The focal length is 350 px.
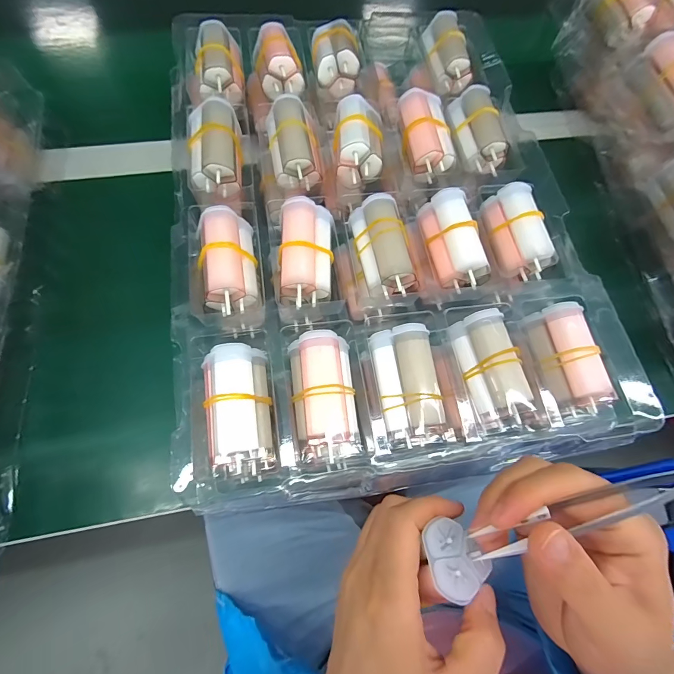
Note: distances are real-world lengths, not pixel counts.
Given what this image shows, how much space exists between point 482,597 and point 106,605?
84.3 centimetres

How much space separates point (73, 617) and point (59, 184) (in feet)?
2.64

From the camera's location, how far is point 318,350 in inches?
7.82

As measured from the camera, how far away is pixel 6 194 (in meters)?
0.29

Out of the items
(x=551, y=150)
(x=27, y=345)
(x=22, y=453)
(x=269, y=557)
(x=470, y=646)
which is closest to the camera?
(x=470, y=646)

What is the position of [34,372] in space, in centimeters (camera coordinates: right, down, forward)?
(-22.2, 2.7, 25.0)

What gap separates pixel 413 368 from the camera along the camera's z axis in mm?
199

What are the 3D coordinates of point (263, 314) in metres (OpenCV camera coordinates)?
(-0.055, -0.016, 0.261)

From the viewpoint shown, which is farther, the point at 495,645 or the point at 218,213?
the point at 218,213

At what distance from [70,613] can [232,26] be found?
974mm

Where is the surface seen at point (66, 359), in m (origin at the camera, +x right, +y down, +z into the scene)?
(-0.217, 0.019, 0.275)

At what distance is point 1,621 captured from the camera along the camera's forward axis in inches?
23.61

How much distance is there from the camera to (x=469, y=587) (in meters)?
0.16

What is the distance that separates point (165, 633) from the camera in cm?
65.6

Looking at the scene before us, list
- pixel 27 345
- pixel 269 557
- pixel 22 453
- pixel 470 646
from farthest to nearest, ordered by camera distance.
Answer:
1. pixel 269 557
2. pixel 27 345
3. pixel 22 453
4. pixel 470 646

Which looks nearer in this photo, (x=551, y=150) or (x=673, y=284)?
(x=673, y=284)

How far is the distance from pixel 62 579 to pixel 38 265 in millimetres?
712

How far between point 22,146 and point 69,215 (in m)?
0.06

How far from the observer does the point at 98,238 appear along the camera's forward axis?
0.35 meters

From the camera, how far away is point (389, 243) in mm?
229

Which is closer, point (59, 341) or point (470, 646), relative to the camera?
point (470, 646)

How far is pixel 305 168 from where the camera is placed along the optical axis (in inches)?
10.44

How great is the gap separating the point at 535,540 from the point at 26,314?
0.35 m
